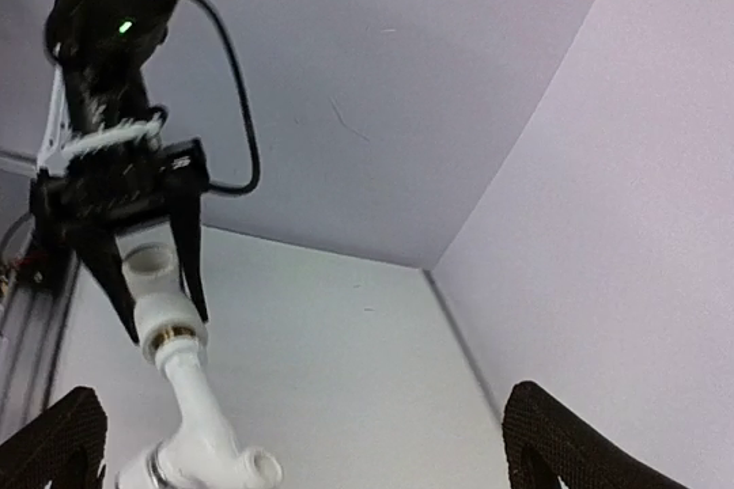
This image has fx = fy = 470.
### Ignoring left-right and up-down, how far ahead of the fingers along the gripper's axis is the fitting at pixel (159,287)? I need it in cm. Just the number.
13.0

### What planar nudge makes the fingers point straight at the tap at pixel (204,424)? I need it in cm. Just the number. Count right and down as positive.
[-4.6, +8.8]

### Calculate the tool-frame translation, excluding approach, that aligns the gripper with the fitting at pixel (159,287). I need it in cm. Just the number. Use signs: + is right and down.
[-8.1, +7.3]

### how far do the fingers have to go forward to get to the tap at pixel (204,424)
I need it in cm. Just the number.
5.4

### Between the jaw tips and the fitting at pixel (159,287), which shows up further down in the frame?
the jaw tips

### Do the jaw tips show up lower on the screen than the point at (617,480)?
no

